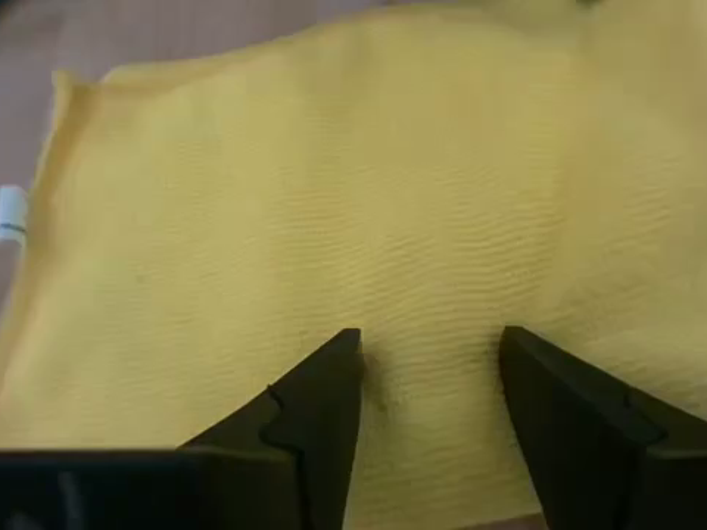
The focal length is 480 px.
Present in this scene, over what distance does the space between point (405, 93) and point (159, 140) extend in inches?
3.02

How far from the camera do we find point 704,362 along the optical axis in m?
0.088

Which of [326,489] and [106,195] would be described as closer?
[326,489]

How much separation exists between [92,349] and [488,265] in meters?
0.105

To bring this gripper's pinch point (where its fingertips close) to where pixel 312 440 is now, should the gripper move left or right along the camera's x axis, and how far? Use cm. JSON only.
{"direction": "left", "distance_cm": 2.4}

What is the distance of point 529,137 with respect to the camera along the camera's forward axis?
119 mm

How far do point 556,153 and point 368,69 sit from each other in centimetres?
5.9

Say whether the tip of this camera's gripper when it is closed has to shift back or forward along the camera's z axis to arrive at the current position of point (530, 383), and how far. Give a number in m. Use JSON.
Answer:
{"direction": "back", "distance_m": 0.022}

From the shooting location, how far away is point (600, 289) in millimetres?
99

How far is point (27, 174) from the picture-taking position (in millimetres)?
171

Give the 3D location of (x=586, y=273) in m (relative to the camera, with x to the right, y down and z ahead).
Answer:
(0.051, 0.002, 0.101)

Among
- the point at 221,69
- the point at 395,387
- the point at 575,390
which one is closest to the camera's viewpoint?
the point at 575,390

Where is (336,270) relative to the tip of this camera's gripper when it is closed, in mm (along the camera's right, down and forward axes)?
(-23, -19, 11)

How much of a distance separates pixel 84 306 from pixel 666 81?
6.49 inches

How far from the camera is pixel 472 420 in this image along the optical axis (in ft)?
0.324

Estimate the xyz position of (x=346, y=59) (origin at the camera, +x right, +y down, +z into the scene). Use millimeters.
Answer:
(-2, -61, 143)

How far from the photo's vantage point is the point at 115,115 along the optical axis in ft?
0.529

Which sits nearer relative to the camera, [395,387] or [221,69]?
[395,387]

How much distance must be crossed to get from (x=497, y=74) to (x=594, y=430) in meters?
0.099

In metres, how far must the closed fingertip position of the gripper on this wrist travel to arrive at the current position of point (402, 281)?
0.018

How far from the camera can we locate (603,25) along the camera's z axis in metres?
0.125

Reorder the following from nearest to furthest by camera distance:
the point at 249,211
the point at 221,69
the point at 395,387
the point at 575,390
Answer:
1. the point at 575,390
2. the point at 395,387
3. the point at 249,211
4. the point at 221,69

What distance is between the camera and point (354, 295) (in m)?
0.115

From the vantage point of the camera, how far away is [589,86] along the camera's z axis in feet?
0.394

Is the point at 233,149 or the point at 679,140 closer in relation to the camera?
the point at 679,140

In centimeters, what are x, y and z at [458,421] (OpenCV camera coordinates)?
(2.2, 3.3, 9.9)

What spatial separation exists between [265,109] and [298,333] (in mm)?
69
